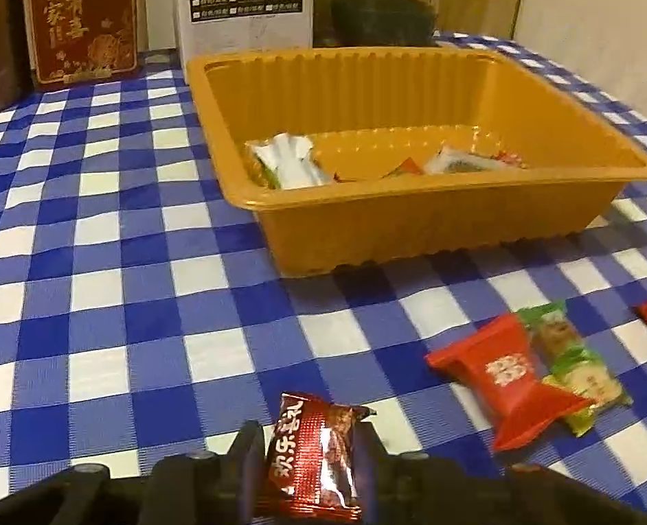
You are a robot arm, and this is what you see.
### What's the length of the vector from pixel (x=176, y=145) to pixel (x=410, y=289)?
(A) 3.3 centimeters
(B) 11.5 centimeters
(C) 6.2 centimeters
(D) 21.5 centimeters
(D) 21.5 centimeters

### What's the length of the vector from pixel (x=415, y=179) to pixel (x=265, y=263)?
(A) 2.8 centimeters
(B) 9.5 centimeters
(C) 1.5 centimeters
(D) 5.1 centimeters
(B) 9.5 centimeters

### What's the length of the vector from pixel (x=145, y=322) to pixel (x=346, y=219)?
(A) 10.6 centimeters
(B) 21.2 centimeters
(A) 10.6 centimeters

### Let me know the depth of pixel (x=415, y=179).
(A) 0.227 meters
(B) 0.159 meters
(A) 0.227 meters

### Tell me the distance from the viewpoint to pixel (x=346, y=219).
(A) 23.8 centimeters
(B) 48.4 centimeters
(A) 23.8 centimeters

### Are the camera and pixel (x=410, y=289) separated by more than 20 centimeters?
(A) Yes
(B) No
(A) Yes

